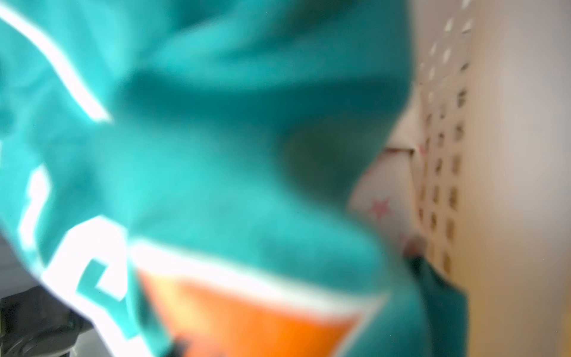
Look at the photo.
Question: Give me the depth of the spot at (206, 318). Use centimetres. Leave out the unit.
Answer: 6.9

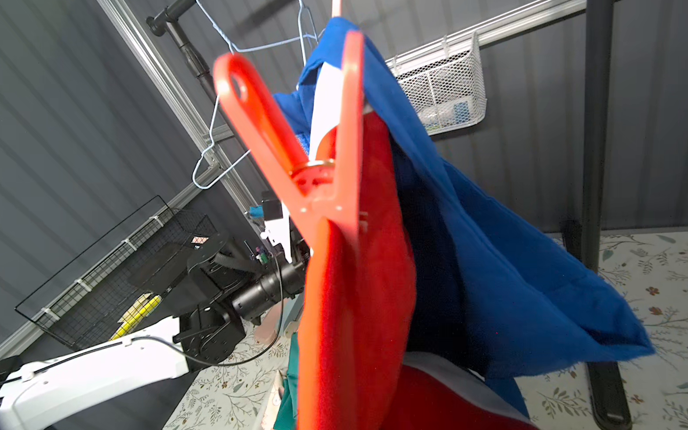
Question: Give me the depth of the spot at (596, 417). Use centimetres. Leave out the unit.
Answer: 42.6

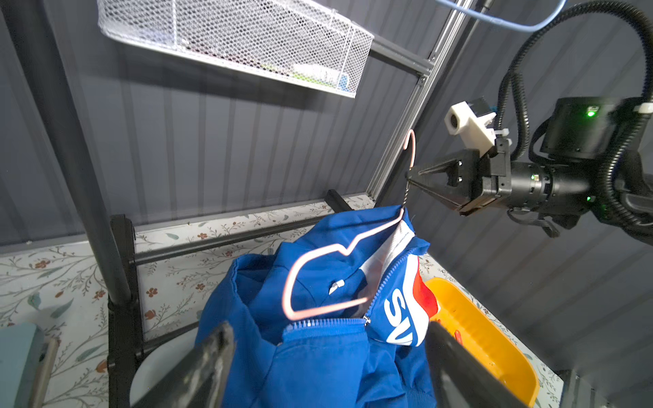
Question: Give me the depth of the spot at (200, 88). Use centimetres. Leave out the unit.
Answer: 42.8

